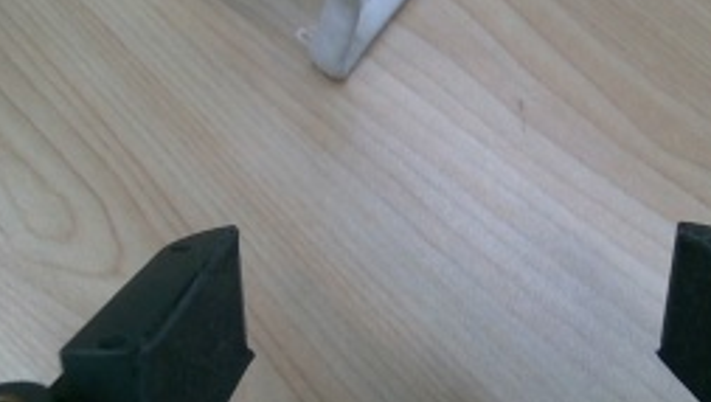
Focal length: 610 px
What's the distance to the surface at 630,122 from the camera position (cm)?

16.4

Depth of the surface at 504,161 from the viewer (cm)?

15.6

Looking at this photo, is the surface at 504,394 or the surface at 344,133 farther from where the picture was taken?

surface at 344,133

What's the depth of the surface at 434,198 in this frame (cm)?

15.1

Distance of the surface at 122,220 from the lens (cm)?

14.4

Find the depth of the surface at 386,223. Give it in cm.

14.7

